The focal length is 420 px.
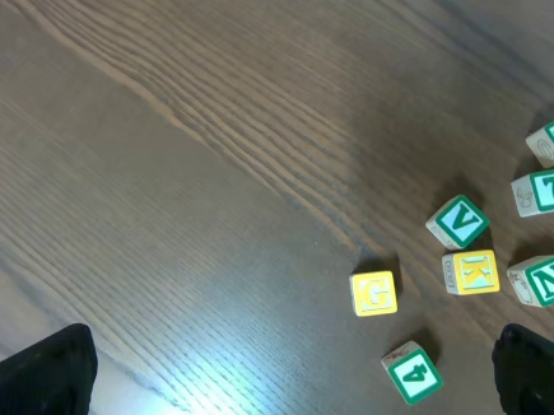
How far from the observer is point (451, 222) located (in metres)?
0.306

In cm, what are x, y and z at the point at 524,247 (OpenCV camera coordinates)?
(19.9, 3.2, 32.5)

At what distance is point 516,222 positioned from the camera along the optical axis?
0.329 meters

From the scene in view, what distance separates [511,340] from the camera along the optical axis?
88mm

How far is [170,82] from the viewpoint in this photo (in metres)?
0.380

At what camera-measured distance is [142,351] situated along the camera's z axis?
345mm

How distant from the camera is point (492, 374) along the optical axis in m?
0.314

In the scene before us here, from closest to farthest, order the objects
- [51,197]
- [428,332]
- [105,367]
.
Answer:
[428,332] → [105,367] → [51,197]

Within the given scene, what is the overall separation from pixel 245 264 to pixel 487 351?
204 millimetres

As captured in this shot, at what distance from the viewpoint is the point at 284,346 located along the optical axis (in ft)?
1.093

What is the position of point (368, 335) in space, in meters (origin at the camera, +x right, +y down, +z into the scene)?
(0.073, 0.102, 0.328)

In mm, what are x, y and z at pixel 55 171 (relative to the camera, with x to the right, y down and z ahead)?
(-200, -33, 377)

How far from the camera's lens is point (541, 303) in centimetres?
29.0

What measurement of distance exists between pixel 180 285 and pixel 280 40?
0.235 m

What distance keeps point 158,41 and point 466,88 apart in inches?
11.11

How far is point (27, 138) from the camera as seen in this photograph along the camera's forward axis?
1.265 feet

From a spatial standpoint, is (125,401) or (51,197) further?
(51,197)

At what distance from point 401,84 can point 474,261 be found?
162 mm

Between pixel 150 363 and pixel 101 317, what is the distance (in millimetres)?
58

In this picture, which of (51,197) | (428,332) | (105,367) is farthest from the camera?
(51,197)

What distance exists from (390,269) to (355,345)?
67mm

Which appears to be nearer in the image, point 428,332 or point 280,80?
point 428,332
